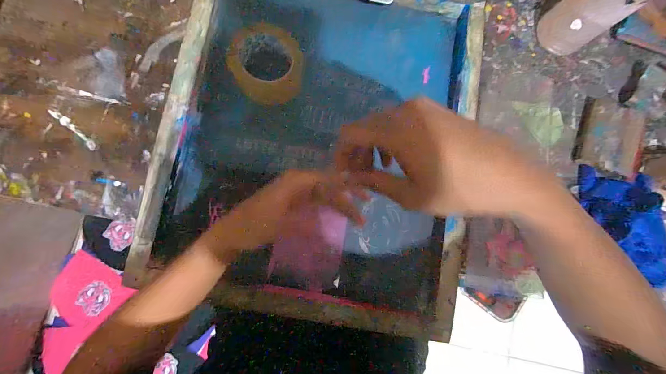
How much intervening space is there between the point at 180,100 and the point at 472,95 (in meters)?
0.437

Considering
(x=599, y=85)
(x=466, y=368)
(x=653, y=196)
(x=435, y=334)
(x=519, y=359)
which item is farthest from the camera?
(x=466, y=368)

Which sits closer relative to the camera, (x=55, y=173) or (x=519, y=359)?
(x=55, y=173)

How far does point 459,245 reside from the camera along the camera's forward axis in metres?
0.437

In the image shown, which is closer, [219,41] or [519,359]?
[219,41]

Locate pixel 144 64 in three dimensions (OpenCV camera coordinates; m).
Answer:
(-0.295, -0.192, 0.474)

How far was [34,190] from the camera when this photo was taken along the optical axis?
43.5cm

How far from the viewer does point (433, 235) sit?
1.447 feet

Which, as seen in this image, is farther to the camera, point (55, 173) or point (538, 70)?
point (538, 70)

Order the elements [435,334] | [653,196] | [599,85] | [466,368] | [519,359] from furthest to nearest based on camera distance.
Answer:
[466,368] > [519,359] > [599,85] > [653,196] > [435,334]

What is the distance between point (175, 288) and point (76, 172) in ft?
0.829

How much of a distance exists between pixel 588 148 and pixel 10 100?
885 mm

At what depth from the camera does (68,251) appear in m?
0.414

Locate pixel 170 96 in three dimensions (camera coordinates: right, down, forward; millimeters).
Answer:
(-230, -129, 428)

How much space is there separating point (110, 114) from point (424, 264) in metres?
0.528

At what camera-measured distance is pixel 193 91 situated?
442mm

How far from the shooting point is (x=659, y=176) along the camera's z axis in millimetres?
474

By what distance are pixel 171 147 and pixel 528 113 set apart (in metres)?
0.555

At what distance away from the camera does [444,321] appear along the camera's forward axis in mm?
416

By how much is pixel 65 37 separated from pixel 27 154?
18.3 cm

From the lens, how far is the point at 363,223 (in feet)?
1.526

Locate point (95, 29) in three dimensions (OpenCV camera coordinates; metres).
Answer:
(-0.362, -0.241, 0.464)

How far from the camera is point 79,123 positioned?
1.499 feet
